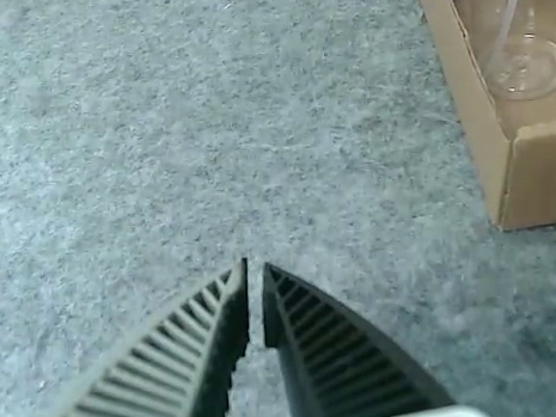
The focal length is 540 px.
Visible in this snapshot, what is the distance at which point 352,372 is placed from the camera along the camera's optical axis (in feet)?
0.299

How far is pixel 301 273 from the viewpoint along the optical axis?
0.209 m

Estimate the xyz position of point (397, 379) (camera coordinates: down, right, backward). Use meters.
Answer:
(0.028, 0.019, -0.089)

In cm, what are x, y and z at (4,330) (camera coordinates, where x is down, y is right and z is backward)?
(5.1, -11.4, -23.4)

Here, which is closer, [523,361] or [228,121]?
[523,361]

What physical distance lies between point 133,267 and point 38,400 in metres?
0.059

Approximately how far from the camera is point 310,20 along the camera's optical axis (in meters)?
0.291

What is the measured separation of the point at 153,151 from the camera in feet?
0.879

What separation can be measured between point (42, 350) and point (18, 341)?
0.014 metres

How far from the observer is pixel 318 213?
0.728ft

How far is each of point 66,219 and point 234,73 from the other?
0.110 m

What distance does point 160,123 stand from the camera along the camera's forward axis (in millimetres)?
277

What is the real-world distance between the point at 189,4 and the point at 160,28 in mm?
24

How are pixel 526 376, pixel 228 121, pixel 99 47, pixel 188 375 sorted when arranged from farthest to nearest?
pixel 99 47, pixel 228 121, pixel 526 376, pixel 188 375

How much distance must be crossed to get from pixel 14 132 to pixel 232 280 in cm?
23.6

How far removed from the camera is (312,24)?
288 mm

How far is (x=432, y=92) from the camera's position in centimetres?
24.0

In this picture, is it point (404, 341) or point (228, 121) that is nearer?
point (404, 341)

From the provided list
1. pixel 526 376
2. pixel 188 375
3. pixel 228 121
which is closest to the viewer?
pixel 188 375

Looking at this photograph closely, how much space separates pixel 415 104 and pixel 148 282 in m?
0.139

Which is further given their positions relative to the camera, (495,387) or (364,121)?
(364,121)

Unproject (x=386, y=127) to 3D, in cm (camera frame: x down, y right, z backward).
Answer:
(-3.6, 4.8, -23.6)

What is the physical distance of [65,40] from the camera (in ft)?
1.127
